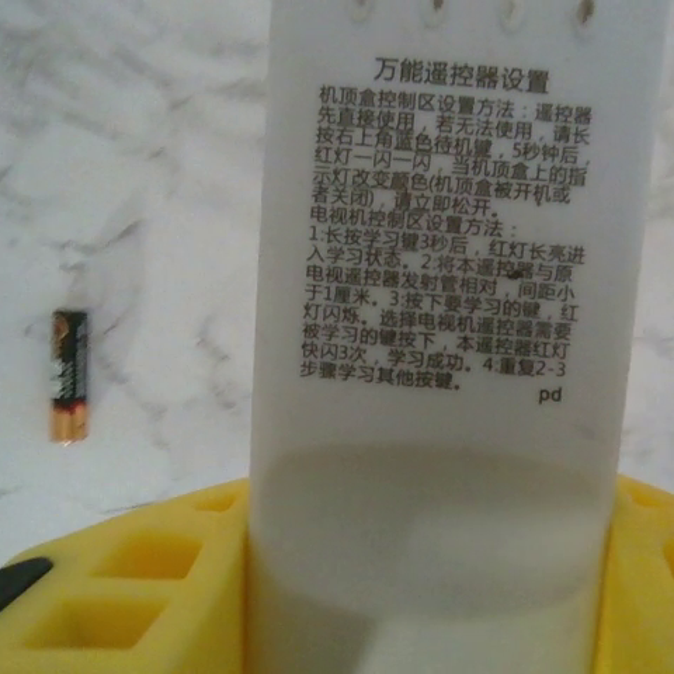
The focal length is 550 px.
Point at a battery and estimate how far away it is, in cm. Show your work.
Position in the image: (68, 378)
Opposite edges: (68, 309), (68, 443)
Apparent span = 443 - 309 = 134 px
True span ~ 4.4 cm
Distance = focal length * true span / apparent span = 550 * 4.4 / 134 = 18.1 cm
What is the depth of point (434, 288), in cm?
6.4
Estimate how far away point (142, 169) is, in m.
0.196
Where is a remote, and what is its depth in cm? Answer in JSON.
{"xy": [461, 281], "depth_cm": 6.4}
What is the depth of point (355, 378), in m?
0.065
